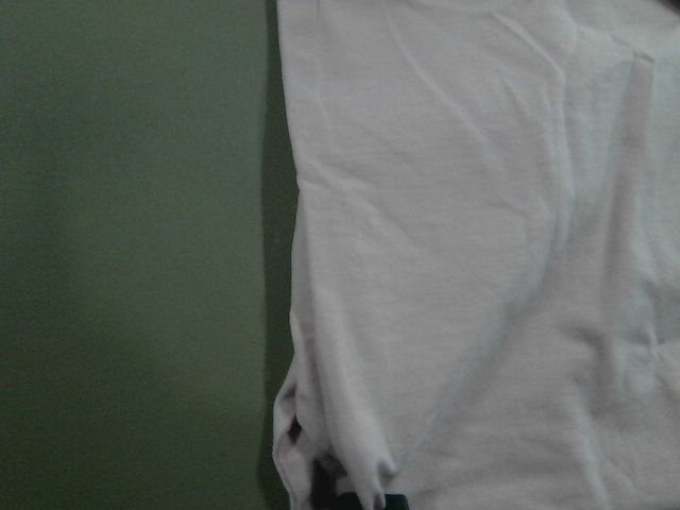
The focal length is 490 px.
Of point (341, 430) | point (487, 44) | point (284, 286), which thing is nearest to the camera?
point (341, 430)

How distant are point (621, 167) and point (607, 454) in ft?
0.35

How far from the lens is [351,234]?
0.572 ft

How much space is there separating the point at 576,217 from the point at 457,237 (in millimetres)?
47

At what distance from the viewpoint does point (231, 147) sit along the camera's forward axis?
0.18 m

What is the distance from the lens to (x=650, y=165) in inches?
7.61

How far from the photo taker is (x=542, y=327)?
177 mm

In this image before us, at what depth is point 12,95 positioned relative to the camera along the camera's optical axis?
174 millimetres

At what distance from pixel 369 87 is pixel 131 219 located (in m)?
0.10

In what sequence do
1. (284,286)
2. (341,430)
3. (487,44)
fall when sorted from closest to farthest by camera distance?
1. (341,430)
2. (284,286)
3. (487,44)

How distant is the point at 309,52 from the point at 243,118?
0.117ft

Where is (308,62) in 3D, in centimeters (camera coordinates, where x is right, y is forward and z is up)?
(-1.2, 18.5, 7.3)

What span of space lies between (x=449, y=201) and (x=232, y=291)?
0.09m

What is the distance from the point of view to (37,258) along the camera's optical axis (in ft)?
0.54

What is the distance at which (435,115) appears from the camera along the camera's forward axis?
18.7 centimetres

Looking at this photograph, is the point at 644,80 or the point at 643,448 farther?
the point at 644,80

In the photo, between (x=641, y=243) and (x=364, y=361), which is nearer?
(x=364, y=361)

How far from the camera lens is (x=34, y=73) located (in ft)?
0.58

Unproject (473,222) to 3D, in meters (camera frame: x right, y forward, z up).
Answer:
(0.049, 0.181, 0.013)

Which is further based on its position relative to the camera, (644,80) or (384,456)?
(644,80)

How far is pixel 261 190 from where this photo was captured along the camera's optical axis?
6.98 inches

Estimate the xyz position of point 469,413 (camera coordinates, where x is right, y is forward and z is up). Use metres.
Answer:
(0.043, 0.167, -0.053)

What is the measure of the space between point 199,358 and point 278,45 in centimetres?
11.9
